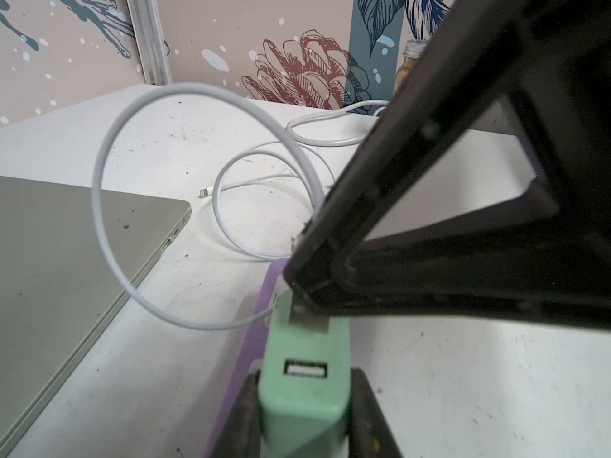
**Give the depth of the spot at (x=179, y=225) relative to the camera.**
About 0.242 m.

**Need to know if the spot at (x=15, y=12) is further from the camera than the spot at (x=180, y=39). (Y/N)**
N

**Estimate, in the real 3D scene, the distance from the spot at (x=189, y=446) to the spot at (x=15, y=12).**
Best guess: 0.627 m.

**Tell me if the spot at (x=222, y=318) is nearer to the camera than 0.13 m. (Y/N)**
N

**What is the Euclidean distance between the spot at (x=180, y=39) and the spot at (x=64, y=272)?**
Close to 0.583 m.

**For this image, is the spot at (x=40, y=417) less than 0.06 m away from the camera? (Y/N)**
N

